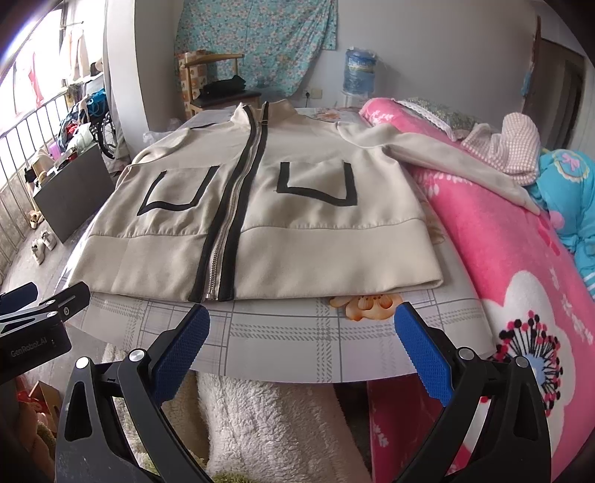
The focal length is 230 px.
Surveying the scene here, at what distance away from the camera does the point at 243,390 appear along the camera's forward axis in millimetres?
159

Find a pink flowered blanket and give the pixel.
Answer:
(521, 260)

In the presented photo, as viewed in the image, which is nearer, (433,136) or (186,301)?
(186,301)

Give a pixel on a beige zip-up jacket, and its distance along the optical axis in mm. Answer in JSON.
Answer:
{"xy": [283, 223], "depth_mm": 267}

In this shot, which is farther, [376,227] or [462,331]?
[376,227]

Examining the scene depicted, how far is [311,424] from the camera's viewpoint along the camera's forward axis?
0.507 feet

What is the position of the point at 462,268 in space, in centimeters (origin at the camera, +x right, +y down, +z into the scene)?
(18.8, 2.9, 22.3)

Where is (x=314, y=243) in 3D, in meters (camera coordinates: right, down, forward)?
(0.011, 0.000, 0.252)

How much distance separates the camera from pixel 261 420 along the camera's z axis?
0.473 feet

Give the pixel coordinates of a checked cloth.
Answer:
[510, 149]

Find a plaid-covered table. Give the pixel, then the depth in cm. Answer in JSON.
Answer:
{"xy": [298, 342], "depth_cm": 18.7}

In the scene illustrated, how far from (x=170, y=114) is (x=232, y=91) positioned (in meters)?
0.694

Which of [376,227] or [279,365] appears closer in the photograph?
[279,365]

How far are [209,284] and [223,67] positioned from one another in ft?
6.563

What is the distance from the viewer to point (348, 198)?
31.3 cm

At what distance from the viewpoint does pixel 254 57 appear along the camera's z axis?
1372mm

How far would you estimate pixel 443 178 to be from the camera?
34.6 centimetres

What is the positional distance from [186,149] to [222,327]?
0.415m

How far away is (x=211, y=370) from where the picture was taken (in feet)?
0.538

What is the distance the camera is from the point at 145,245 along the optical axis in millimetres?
240

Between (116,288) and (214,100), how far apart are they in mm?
1281
